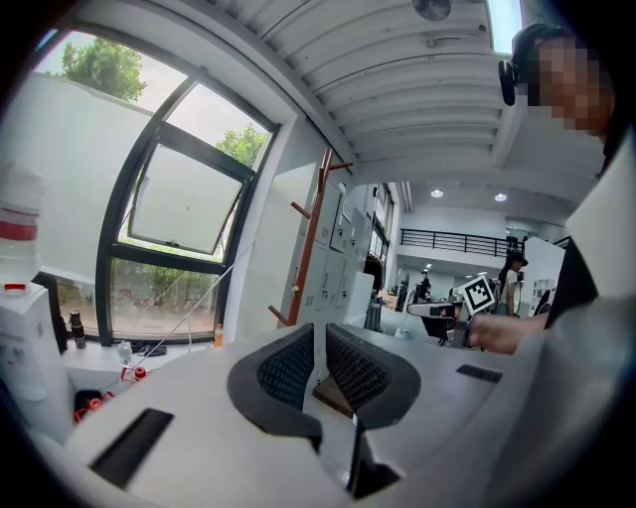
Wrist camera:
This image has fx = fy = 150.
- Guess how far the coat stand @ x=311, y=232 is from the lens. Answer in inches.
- 21 in.
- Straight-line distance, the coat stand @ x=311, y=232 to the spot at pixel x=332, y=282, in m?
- 0.70 m.
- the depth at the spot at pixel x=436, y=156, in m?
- 1.51 m.
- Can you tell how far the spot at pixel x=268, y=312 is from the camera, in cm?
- 81 cm.
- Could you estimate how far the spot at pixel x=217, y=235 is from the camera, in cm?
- 129 cm.
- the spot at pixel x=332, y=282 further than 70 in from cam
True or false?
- False.
